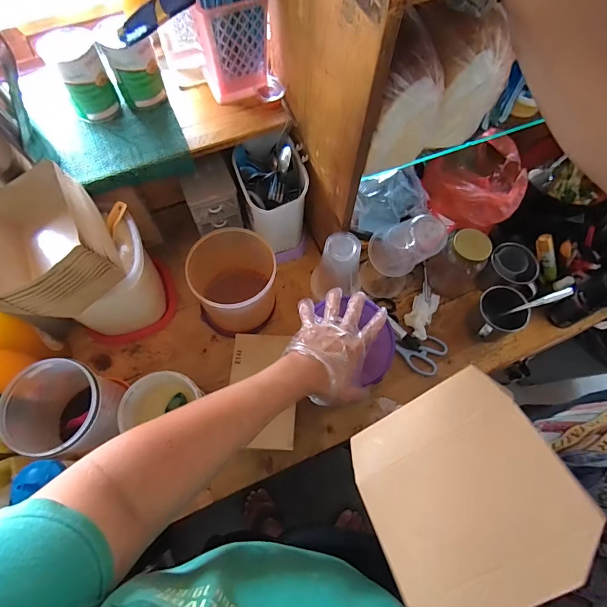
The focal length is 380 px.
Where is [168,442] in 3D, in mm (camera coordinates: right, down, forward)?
(-125, 127, 350)

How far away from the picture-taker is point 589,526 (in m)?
0.316

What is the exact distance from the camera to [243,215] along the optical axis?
756mm

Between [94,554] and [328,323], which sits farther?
[328,323]

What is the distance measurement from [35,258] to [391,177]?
21.72 inches

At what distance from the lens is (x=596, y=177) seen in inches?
14.97

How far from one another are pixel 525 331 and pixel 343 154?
1.638 feet

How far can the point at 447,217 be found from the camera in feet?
2.446

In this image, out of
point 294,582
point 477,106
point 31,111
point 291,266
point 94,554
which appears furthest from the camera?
point 31,111

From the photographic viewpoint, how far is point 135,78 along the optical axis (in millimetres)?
584

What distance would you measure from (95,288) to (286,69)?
0.441 m

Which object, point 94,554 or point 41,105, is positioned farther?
point 41,105

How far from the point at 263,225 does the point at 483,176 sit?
45.8cm

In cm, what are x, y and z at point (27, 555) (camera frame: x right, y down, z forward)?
(-16.8, 15.3, 23.1)

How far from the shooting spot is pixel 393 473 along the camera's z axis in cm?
39.9

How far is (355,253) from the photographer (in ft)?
1.963

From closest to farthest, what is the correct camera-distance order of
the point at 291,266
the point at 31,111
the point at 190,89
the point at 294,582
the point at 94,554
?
the point at 94,554 → the point at 294,582 → the point at 190,89 → the point at 291,266 → the point at 31,111

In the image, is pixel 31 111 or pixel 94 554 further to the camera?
pixel 31 111

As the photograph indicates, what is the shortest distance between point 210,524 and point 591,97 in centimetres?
140.6

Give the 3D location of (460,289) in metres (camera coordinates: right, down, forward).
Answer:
(0.305, -0.027, 0.746)

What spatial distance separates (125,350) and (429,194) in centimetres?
65.4

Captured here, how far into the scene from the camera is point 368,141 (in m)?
0.470

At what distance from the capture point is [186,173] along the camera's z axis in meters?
0.627
